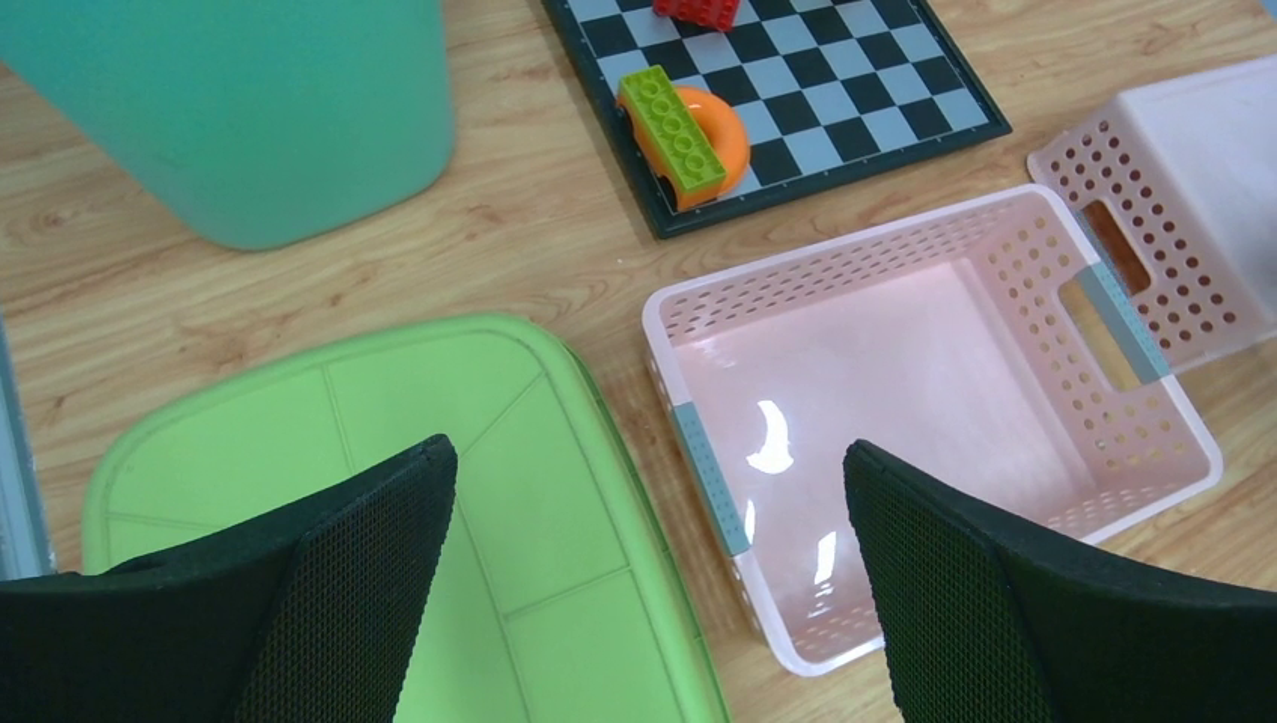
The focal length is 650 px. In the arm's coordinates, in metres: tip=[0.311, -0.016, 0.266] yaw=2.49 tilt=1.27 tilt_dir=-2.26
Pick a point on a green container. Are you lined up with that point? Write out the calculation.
Green container: at (264, 104)
Where the gripper would land, going straight down: (605, 545)
Gap right in the picture ≈ -0.174 m
Gap up in the picture ≈ 0.187 m
Picture right, in the arm's axes = (cos(yaw), sin(yaw)) = (cos(2.49), sin(2.49)) = (-0.795, 0.606)
Picture up, in the arm's axes = (-sin(yaw), cos(yaw)) = (-0.606, -0.795)
Move = gap right · picture right + gap up · picture up = -0.174 · (-0.795, 0.606) + 0.187 · (-0.606, -0.795) = (0.025, -0.254) m
New position = tip + move = (0.311, -0.016) + (0.025, -0.254) = (0.336, -0.270) m
Distance to move = √(0.025² + (-0.254)²) = 0.255 m
Lined up (within 0.02 m)? 0.255 ≥ 0.02, so no
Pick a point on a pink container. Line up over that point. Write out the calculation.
Pink container: at (893, 338)
Where the gripper would land, going straight down: (605, 545)
Gap right in the picture ≈ 0.202 m
Gap up in the picture ≈ 0.160 m
Picture right, in the arm's axes = (cos(yaw), sin(yaw)) = (cos(2.49), sin(2.49)) = (-0.795, 0.606)
Picture up, in the arm's axes = (-sin(yaw), cos(yaw)) = (-0.606, -0.795)
Move = gap right · picture right + gap up · picture up = 0.202 · (-0.795, 0.606) + 0.160 · (-0.606, -0.795) = (-0.258, -0.005) m
New position = tip + move = (0.311, -0.016) + (-0.258, -0.005) = (0.053, -0.021) m
Distance to move = √((-0.258)² + (-0.005)²) = 0.258 m
Lined up to begin with (within 0.02 m)? 0.258 ≥ 0.02, so no
